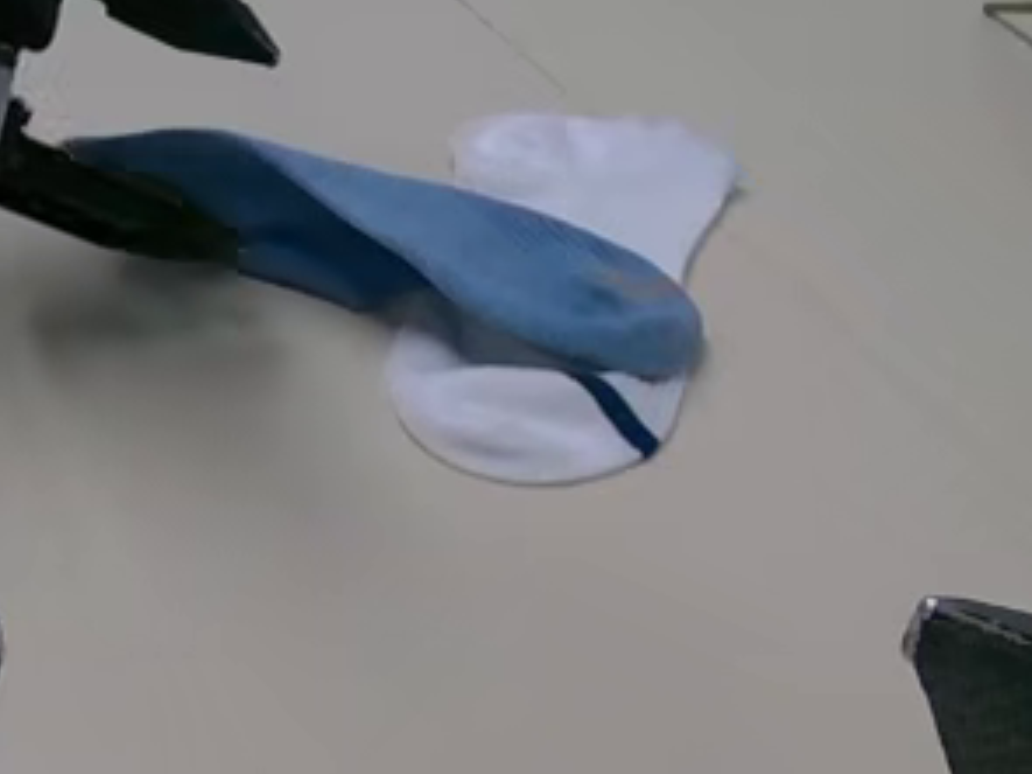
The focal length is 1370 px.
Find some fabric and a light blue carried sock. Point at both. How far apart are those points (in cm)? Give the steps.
Fabric: at (495, 404), depth ≈ 36.5 cm
Light blue carried sock: at (369, 243), depth ≈ 41.8 cm
Gap in the image plane ≈ 6.3 cm
Depth gap = 41.8 - 36.5 = 5.3 cm
Straight-line distance = √(gap in the image plane² + depth gap²) = √(6.3² + 5.3²) = 8.2 cm
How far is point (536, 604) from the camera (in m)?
0.313
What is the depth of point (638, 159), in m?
0.488
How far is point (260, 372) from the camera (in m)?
0.383
